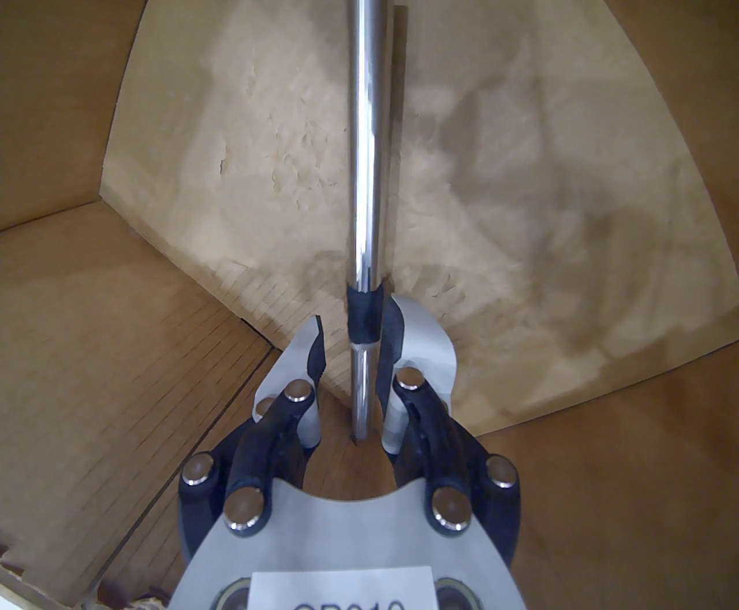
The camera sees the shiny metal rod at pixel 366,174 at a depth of 94mm.
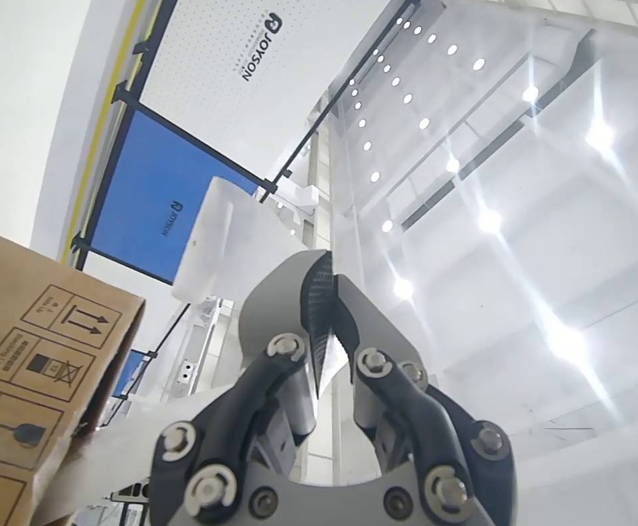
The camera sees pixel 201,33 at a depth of 1900mm.
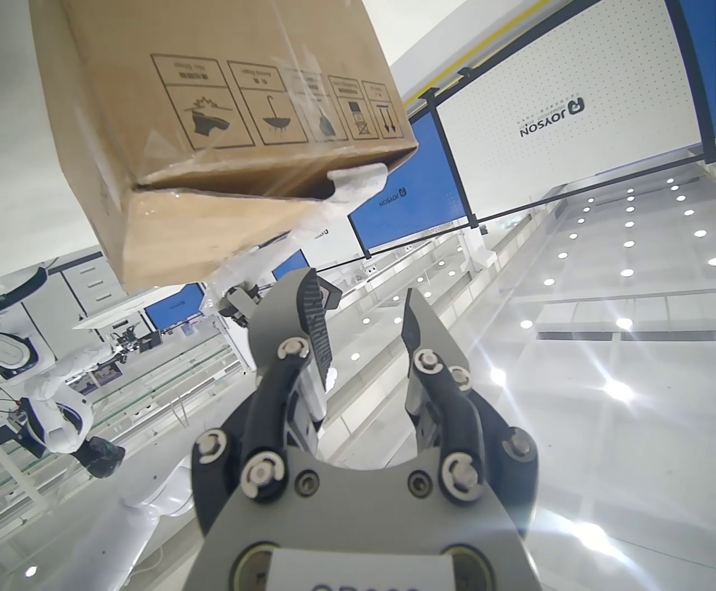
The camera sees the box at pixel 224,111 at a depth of 131mm.
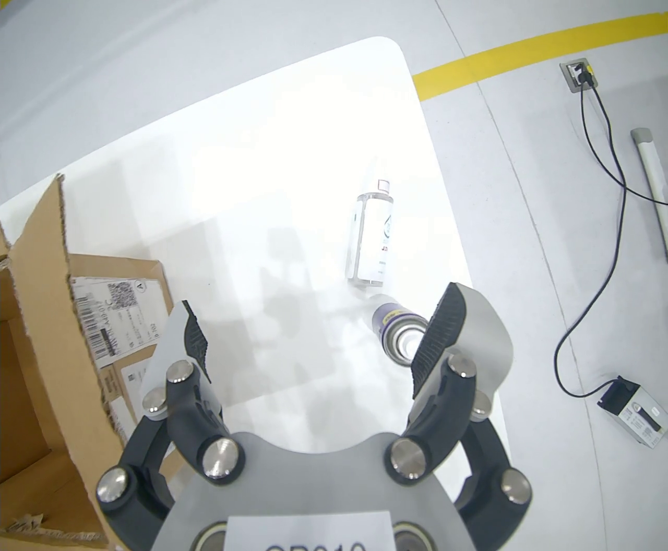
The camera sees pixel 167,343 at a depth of 92mm.
